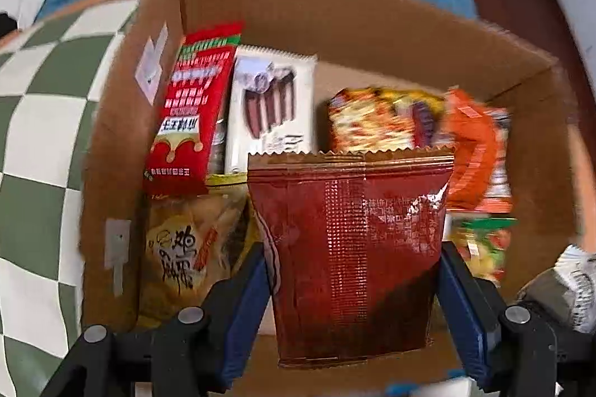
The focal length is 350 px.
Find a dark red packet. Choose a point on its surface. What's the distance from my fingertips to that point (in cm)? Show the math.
Where the fingertips would meet: at (345, 248), depth ≈ 13.1 cm
Dark red packet: at (350, 226), depth ≈ 10.3 cm
Ahead = object depth - fingertip depth = 10.3 - 13.1 = -2.8 cm
Right of the fingertips ≈ 0.2 cm
Down from the fingertips ≈ -1.4 cm
Distance = √(ahead² + right² + down²) = √((-2.8)² + 0.2² + (-1.4)²) = 3.1 cm
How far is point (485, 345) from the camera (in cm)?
6.8
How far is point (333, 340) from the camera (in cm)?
11.1
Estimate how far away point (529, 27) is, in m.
1.436
